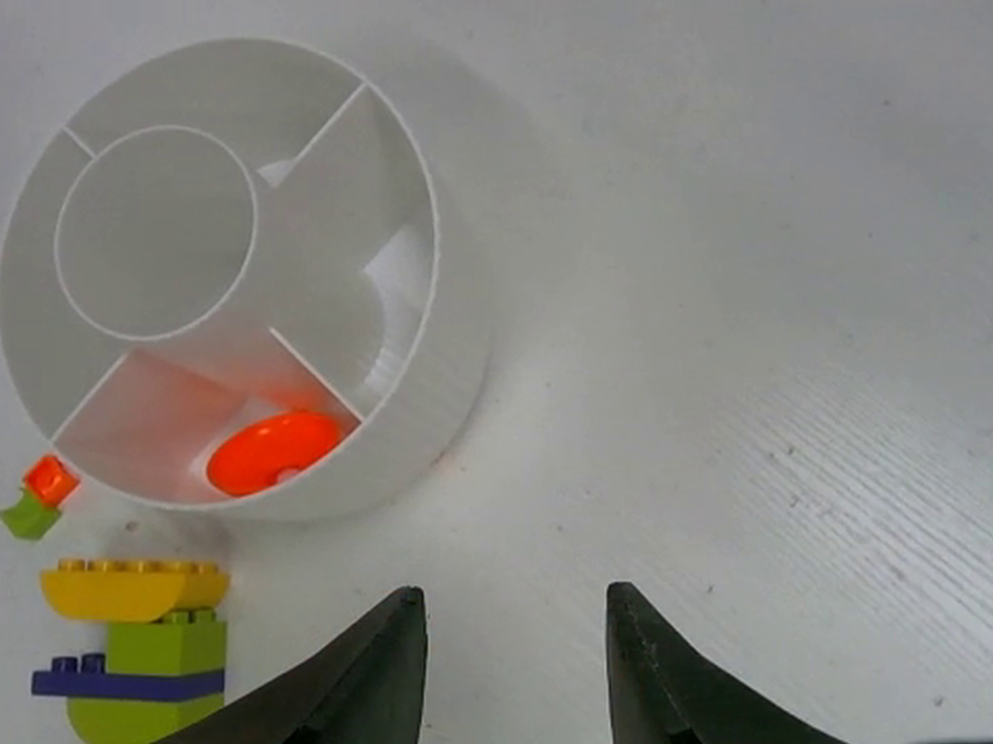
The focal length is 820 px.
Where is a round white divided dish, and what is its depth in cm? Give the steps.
Position in the image: (283, 177)
Opposite edges: (9, 362), (454, 220)
Span in pixels = sqrt((454 - 9)**2 + (362 - 220)**2) = 467 px
Real span ~ 15.0 cm
Distance from the camera = focal length * real span / span in pixels = 820 * 15.0 / 467 = 26.3 cm
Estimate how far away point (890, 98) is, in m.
0.309
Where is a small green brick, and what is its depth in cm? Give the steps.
Position in the image: (181, 645)
Opposite edges: (166, 616), (166, 674)
Span in pixels = 674 - 616 = 58 px
Real span ~ 2.2 cm
Distance from the camera = focal length * real span / span in pixels = 820 * 2.2 / 58 = 31.1 cm
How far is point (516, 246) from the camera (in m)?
0.329
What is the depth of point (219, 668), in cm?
32.7
